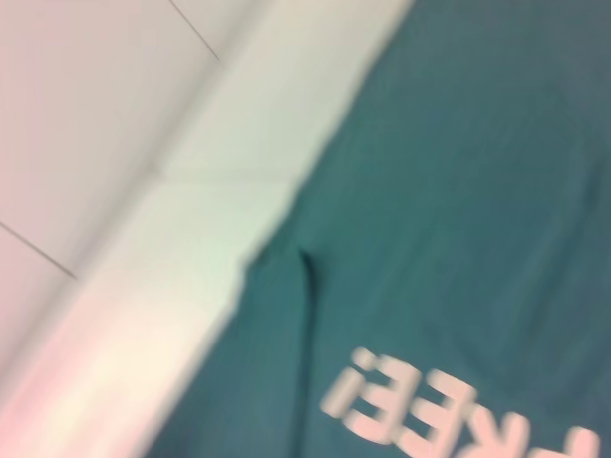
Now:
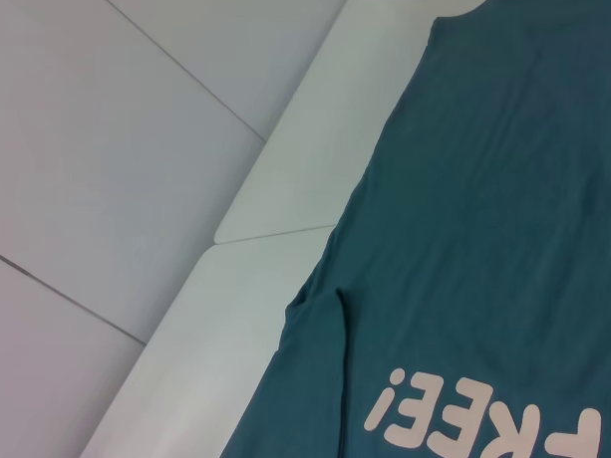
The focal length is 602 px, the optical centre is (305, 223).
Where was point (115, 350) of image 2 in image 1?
[40, 279]
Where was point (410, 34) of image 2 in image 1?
out of view
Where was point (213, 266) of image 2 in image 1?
[159, 201]
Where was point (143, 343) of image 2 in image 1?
[70, 275]
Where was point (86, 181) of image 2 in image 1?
[19, 89]
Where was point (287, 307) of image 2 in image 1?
[242, 261]
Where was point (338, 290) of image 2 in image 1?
[303, 252]
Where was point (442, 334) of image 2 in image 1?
[417, 318]
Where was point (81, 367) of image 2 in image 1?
[1, 295]
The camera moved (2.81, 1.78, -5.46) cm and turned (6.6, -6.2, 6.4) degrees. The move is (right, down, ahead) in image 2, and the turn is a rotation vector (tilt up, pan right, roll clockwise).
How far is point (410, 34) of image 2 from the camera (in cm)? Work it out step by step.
In image 1: out of view, so can't triangulate
Depth ~ 83.0 cm
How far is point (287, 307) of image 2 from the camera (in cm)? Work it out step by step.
In image 1: (242, 261)
Lens distortion: small
Without the rotation = (242, 261) rotated by (-6.6, 6.2, -6.4) degrees = (315, 334)
Disparity in x = 315 - 287 = 28 px
Pixels from centre = 315 - 305 = 10 px
Depth = (focal length * move right - pixels from centre * move ahead) / disparity = (602 * 2.81 - 10 * (-5.46)) / 28 = (1691.62 - (-54.6)) / 28 = 1746.22 / 28 = 62.4 cm
